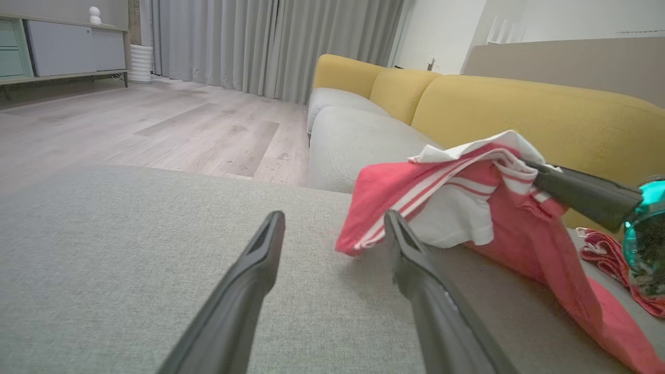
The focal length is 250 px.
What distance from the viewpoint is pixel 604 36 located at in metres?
1.062

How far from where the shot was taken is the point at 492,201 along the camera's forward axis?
0.256 meters

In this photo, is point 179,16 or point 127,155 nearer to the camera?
point 127,155

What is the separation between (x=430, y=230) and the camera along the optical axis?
27.3 centimetres

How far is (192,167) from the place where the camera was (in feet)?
3.908

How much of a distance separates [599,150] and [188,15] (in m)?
3.873

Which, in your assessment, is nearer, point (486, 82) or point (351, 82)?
point (486, 82)

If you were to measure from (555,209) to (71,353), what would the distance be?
36.4 centimetres

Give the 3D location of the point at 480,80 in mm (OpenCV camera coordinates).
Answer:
(660, -534, 1118)

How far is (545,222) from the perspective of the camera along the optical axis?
0.746 feet

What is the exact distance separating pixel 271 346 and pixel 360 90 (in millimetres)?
2764

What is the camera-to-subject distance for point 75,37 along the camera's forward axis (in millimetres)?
1596

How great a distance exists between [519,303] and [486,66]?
166.7cm

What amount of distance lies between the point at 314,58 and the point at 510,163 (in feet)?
11.576

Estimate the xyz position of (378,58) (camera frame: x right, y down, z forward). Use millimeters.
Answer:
(600, -1846, 3308)

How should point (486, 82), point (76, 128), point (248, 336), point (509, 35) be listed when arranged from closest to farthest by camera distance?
point (248, 336) < point (486, 82) < point (76, 128) < point (509, 35)

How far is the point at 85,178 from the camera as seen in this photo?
32.5 centimetres

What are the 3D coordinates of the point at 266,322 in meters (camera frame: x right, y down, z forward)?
(-0.049, 0.092, 0.188)

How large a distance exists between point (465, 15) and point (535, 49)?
82.2 centimetres

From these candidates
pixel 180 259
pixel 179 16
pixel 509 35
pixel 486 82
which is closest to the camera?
pixel 180 259

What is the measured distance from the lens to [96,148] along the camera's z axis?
1.149 metres

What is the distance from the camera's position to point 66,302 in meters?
0.169

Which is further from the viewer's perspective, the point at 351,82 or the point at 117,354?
the point at 351,82
